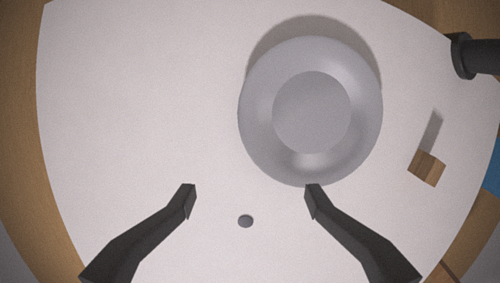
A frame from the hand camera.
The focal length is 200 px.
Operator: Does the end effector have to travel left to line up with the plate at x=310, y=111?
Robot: no
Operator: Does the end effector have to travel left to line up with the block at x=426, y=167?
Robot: no
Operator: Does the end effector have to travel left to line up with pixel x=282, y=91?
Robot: no
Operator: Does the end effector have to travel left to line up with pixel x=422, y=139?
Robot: no
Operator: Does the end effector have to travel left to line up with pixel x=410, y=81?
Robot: no
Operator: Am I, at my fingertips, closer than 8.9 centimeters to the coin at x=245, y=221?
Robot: no
